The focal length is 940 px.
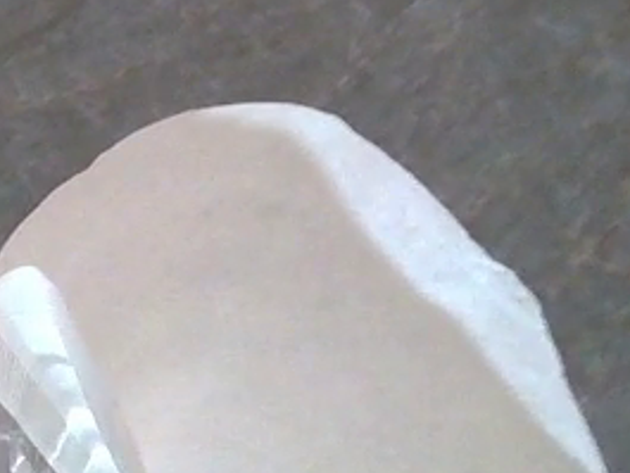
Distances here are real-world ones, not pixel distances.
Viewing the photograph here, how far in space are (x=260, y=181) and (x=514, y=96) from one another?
0.377 meters

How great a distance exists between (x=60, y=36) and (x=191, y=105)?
0.211ft

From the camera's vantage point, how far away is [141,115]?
15.58 inches

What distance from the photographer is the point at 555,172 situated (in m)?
0.516

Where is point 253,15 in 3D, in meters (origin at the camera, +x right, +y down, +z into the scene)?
(-0.030, -0.105, 0.450)

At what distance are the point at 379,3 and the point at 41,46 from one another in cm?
19.0

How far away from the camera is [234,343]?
0.590ft

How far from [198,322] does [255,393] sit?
19 mm

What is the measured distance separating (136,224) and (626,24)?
50.5 centimetres

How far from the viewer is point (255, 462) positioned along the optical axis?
0.182m

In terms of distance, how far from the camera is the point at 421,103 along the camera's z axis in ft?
1.592

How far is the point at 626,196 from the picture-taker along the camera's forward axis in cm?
53.7

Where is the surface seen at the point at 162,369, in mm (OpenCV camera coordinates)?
(-28, 25, 171)

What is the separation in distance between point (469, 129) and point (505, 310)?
0.330m

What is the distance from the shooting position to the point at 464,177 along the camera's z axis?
0.481 metres

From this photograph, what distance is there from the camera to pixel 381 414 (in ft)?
0.600

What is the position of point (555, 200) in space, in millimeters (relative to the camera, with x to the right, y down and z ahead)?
(119, -18, 508)

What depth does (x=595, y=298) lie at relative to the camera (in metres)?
0.495
